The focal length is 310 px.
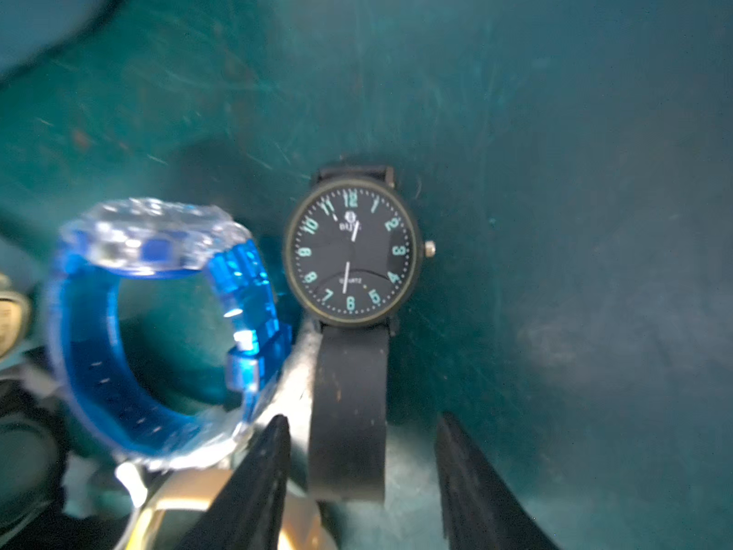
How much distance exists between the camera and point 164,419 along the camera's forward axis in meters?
0.10

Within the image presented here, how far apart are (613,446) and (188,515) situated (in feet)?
0.45

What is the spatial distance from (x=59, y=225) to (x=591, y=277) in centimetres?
19.1

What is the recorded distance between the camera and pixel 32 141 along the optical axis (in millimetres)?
114

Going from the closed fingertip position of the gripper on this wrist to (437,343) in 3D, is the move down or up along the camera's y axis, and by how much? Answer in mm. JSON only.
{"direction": "up", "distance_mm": 27}

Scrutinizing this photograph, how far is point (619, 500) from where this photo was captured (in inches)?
3.95

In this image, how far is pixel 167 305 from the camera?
0.12 meters

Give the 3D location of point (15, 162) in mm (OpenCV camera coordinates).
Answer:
(-142, -42, 116)

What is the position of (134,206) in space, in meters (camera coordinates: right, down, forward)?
(-0.062, -0.017, 0.080)

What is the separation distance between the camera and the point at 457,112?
9.0 centimetres

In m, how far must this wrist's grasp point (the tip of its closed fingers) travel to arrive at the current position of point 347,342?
0.03

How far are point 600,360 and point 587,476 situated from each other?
0.04 m

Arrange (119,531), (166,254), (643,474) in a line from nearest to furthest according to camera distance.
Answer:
(166,254)
(643,474)
(119,531)

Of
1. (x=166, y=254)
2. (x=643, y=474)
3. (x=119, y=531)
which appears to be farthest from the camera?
(x=119, y=531)

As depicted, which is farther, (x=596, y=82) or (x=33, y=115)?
(x=33, y=115)

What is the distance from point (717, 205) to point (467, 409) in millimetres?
85

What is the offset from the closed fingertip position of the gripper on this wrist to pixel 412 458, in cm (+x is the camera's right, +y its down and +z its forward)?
(1.9, 1.1, 1.2)

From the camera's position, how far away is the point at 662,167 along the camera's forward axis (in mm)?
85

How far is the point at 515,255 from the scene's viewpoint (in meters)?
0.09

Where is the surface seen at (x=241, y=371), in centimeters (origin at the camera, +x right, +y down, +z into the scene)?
(-3.7, 2.6, 8.9)

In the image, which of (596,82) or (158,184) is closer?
(596,82)

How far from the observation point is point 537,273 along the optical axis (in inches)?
3.70

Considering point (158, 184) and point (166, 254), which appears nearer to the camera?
point (166, 254)

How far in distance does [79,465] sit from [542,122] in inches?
8.63

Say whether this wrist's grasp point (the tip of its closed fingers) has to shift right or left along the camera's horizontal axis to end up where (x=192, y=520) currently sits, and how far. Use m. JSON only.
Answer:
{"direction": "left", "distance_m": 0.054}

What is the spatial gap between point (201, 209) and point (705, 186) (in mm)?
137

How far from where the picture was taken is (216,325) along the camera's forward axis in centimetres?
11.3
